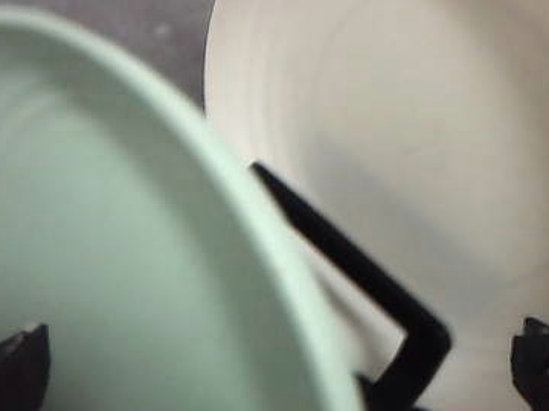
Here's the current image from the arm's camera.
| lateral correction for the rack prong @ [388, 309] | right |
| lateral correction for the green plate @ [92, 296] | left |
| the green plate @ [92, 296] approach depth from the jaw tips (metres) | 0.070 |
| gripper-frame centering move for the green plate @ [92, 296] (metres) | 0.058 to the left, 0.027 down |
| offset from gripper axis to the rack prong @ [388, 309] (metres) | 0.040 to the right, 0.061 down |
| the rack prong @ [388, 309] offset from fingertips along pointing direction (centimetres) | 12.2 |
